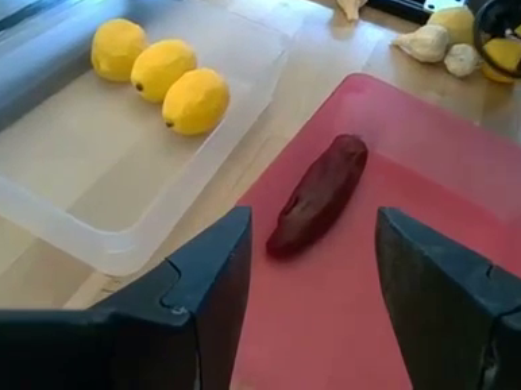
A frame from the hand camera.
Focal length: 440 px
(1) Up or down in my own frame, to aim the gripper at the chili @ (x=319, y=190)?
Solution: down
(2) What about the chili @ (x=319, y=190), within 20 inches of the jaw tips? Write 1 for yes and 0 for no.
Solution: 1
